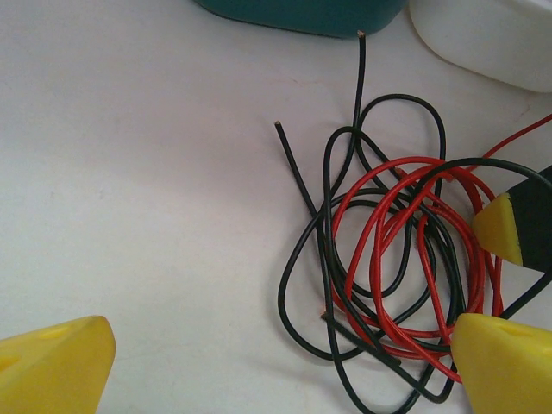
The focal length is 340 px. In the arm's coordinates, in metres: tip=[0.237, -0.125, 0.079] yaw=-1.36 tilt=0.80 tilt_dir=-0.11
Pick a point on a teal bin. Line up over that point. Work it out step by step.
Teal bin: at (329, 17)
Going straight down, the gripper lands at: (238, 325)
Gap right in the image ≈ 0.042 m
Gap up in the image ≈ 0.161 m
Image right, in the arm's axes = (cos(yaw), sin(yaw)) = (cos(-1.36), sin(-1.36)) = (0.209, -0.978)
Image up, in the arm's axes = (-sin(yaw), cos(yaw)) = (0.978, 0.209)
Move = gap right × image right + gap up × image up = 0.042 × (0.209, -0.978) + 0.161 × (0.978, 0.209) = (0.166, -0.007) m
Goal = tip + move = (0.237, -0.125) + (0.166, -0.007) = (0.403, -0.132) m
Length of the move = √(0.166² + (-0.007)²) = 0.166 m
Lined up to begin with (within 0.02 m)? 0.166 ≥ 0.02, so no
